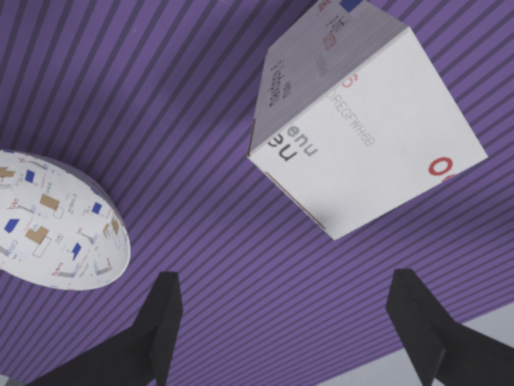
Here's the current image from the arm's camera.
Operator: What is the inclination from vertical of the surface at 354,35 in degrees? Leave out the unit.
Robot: 0
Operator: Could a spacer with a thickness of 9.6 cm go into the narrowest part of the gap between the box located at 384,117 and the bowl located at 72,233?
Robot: yes
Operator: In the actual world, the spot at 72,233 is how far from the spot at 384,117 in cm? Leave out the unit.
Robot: 36.8
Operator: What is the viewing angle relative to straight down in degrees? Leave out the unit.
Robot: 37
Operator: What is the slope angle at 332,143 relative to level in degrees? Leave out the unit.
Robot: 0
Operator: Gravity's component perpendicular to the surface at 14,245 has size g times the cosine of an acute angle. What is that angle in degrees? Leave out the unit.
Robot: 51
